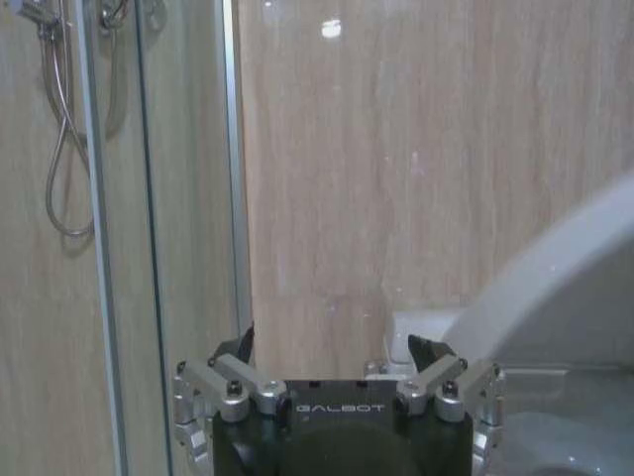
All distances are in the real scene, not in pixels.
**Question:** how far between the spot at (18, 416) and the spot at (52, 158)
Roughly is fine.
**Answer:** That's roughly 564 millimetres.

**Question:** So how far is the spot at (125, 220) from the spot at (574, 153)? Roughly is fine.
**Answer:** They're about 971 millimetres apart.

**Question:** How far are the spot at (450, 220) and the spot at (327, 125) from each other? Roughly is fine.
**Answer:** I get 367 millimetres.

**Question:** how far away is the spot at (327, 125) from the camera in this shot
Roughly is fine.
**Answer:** About 830 millimetres from the camera.

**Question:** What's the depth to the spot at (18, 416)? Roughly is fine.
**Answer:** Close to 912 millimetres.

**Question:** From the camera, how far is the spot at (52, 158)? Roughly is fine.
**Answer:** Maybe 902 millimetres.

